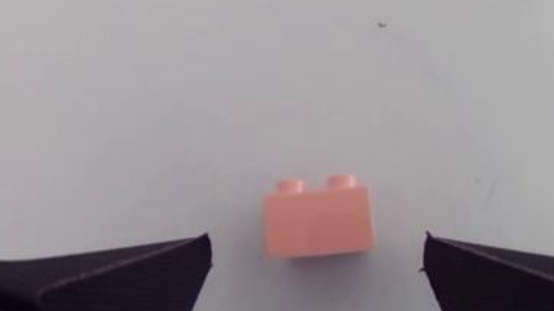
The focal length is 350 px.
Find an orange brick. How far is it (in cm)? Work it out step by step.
Pixel: (320, 218)
Opposite edges: (264, 221), (370, 211)
Span in pixels = √((370 - 264)² + (221 - 211)²) = 106 px
Physical span ≈ 3.1 cm
Depth = focal length × physical span / span in pixels = 350 × 3.1 / 106 = 10.2 cm
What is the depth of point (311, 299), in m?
0.12
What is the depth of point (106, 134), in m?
0.15
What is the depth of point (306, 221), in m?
0.10
